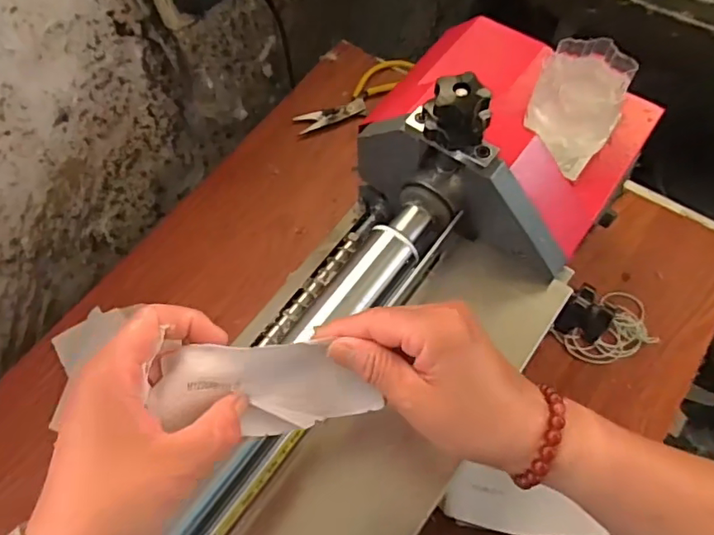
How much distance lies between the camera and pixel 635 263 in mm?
665

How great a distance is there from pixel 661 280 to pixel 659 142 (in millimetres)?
592

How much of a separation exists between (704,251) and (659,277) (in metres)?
0.058

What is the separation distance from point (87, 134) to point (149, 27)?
0.150 meters

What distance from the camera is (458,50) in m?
0.562

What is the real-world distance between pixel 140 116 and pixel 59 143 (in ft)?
0.385

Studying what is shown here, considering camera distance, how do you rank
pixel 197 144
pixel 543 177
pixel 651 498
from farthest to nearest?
pixel 197 144, pixel 543 177, pixel 651 498

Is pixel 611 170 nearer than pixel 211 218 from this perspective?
Yes

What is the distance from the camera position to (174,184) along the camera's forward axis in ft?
2.829

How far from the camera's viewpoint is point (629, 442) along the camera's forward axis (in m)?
0.294

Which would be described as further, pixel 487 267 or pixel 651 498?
pixel 487 267

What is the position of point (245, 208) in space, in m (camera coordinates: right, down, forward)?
(-0.144, -0.078, 0.715)

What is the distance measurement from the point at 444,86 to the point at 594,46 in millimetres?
187

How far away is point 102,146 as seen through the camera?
699 mm

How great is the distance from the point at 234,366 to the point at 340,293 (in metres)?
0.140

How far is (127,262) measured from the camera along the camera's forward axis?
2.220ft

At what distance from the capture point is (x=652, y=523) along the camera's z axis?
290 mm

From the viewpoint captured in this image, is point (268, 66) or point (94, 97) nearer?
point (94, 97)

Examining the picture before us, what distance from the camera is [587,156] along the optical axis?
1.650 ft

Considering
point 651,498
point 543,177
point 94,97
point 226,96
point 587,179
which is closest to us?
point 651,498

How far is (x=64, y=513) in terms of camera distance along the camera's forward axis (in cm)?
22.8

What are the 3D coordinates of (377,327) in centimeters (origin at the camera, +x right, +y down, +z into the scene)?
(1.1, 3.1, 30.1)

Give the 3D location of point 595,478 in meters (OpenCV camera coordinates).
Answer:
(0.118, 0.104, 0.285)
